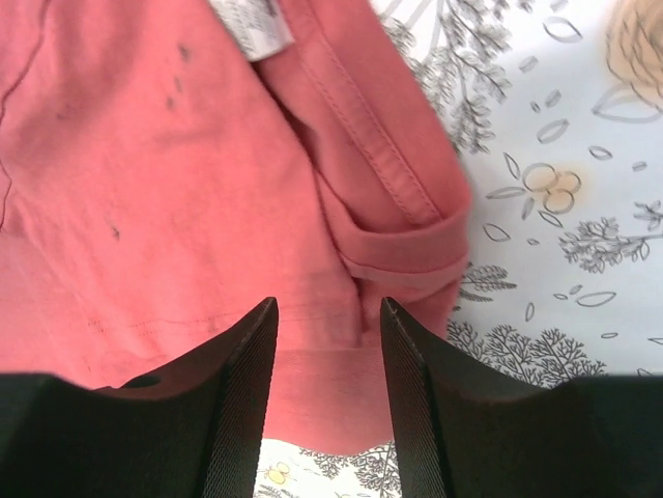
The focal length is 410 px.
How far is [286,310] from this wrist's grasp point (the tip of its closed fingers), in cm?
3.1

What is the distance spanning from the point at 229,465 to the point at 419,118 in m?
0.114

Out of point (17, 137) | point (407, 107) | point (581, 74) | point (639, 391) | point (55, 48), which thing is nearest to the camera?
point (639, 391)

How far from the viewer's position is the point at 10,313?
0.991 feet

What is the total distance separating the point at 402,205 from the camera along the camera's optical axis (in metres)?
0.144

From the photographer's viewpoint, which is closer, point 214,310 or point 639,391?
point 639,391

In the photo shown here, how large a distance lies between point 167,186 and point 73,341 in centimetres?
15.9

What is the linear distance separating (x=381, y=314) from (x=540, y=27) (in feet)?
0.328

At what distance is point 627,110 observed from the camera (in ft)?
0.373

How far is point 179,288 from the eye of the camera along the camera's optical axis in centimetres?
19.7

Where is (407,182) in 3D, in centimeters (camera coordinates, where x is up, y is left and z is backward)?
(2.5, -2.6, -14.1)

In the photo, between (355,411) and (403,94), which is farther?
(355,411)

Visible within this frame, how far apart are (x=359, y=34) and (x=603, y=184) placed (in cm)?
9.0

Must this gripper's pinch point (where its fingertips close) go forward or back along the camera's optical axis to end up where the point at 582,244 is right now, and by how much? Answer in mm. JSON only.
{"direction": "back", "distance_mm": 19}

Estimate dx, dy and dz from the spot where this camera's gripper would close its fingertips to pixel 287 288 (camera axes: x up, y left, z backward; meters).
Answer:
(0.004, 0.017, -0.023)

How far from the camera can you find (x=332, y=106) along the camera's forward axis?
0.457 feet

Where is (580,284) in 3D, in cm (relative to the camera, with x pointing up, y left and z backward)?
(-1.0, -8.3, -13.4)

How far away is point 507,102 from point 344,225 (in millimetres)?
66

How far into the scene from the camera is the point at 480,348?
0.157 metres

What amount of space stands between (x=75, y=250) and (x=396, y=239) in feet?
0.611

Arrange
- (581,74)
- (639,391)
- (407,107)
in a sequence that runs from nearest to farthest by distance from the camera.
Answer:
(639,391), (581,74), (407,107)

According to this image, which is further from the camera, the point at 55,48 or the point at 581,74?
the point at 55,48

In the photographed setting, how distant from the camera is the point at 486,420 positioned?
0.046 m

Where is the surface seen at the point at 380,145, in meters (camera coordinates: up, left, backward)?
(0.037, -0.017, -0.141)

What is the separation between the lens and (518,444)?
1.77 inches

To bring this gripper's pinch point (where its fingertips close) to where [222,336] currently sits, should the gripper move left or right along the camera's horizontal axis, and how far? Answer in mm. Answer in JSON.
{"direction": "left", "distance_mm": 27}

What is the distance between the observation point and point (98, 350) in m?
0.255
